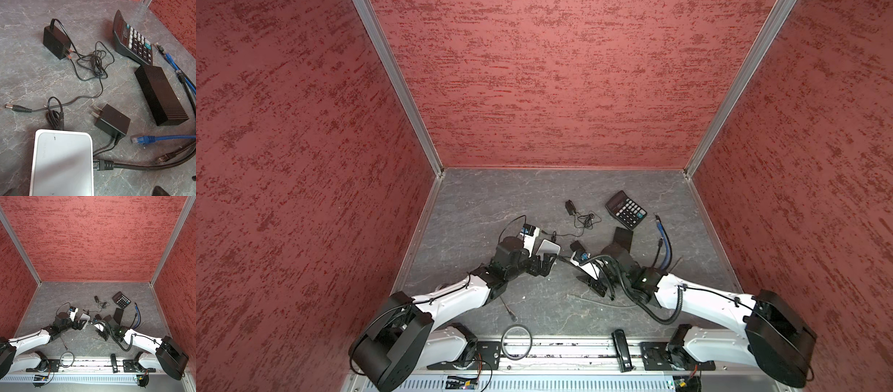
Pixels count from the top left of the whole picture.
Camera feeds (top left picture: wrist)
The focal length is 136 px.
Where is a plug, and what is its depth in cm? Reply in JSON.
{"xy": [104, 165], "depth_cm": 17.8}
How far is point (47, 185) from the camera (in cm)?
14.4
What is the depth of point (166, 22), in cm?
61.7
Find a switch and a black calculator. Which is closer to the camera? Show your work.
Switch: at (60, 186), depth ≈ 14.7 cm
Black calculator: at (133, 41), depth ≈ 36.8 cm
Comparison: 14.7 < 36.8
Closer: switch
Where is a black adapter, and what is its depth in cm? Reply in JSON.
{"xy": [112, 121], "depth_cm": 21.8}
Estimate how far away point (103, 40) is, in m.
0.363
